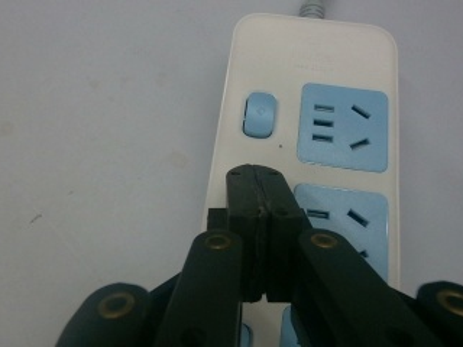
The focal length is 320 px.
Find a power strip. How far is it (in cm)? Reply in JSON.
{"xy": [308, 125], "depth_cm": 12.2}
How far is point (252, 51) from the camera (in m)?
0.133
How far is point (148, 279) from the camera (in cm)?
13.6
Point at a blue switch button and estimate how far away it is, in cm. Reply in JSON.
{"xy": [259, 119], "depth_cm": 12.2}
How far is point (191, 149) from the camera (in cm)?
15.2
